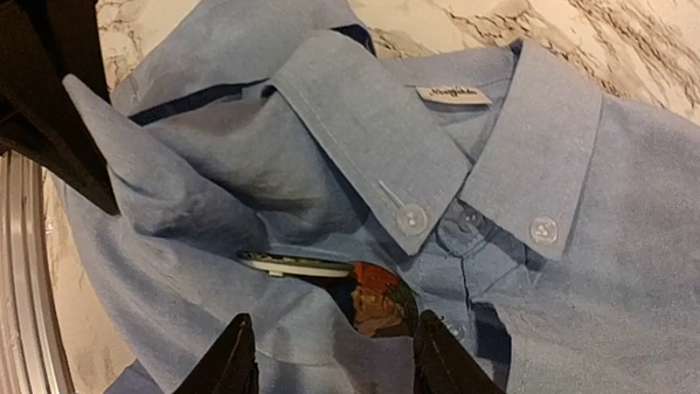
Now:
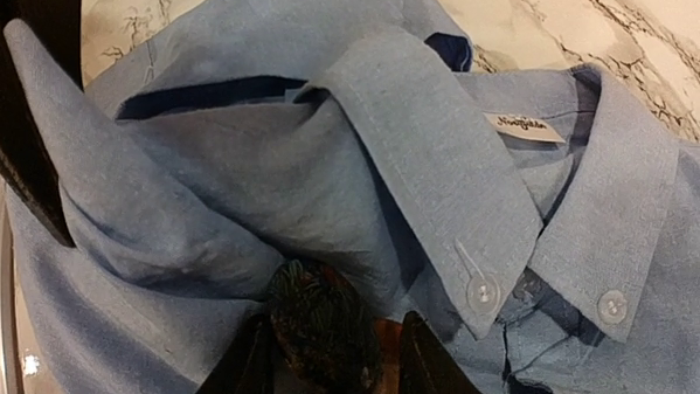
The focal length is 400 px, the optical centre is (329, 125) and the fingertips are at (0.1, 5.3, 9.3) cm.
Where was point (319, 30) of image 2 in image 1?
[255, 44]
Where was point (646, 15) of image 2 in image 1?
out of view
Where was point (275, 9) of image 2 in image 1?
[220, 33]
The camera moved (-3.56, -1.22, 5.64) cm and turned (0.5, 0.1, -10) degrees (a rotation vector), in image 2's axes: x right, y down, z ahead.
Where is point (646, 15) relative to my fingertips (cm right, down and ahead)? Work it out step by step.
Match in image 1: out of view, so can't triangulate
Estimated depth ≈ 18.5 cm
Right of the camera ≈ 19.5 cm
Down from the camera ≈ -6.8 cm
From the fingertips = (right, down, depth) - fingertips = (19.5, -6.8, 18.5) - (0.1, 5.3, 9.3) = (19.4, -12.1, 9.2) cm
Would the fingertips close on that exact spot? no
